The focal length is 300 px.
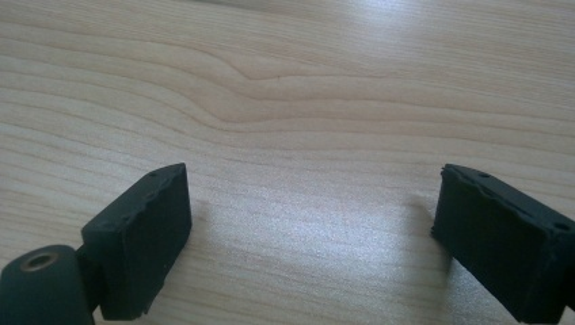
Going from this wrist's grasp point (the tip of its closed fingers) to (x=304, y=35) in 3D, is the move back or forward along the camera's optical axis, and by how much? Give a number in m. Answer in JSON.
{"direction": "forward", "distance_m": 0.033}

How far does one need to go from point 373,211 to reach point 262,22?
0.360ft

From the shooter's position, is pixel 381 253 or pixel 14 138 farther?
pixel 14 138

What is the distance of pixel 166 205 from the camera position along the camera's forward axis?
0.241 feet

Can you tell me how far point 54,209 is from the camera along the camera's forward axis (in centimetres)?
10.4

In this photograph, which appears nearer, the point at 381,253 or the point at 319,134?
the point at 381,253

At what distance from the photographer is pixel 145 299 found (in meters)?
0.06

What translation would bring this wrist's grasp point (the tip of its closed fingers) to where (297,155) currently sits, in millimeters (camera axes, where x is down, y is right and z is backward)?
(-9, -5, -2)

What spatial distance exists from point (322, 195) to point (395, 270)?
0.03 m

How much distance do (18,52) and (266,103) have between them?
0.12 metres

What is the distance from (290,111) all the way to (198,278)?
72 millimetres

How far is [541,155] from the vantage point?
0.376 feet

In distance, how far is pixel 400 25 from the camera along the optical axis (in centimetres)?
14.9

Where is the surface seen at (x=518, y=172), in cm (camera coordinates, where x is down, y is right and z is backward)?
(0.4, 8.8, -11.1)

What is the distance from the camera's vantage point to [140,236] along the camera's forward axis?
0.06m

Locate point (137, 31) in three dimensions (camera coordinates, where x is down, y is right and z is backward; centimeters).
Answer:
(-6.6, -7.5, -14.8)

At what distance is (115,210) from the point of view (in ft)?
0.20

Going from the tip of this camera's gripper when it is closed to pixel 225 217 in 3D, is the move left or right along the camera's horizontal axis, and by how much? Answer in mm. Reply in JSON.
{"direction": "left", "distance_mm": 30}

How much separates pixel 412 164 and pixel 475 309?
0.167ft

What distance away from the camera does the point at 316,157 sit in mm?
114

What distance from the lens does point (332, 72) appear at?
0.13 m

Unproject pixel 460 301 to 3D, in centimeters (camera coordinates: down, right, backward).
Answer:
(4.3, 5.4, -9.1)

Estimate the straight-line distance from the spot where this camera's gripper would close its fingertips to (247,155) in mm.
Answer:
26

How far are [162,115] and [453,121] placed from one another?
122 millimetres

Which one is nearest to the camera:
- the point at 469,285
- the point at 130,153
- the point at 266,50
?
the point at 469,285

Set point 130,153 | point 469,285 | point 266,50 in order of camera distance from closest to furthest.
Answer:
point 469,285
point 130,153
point 266,50
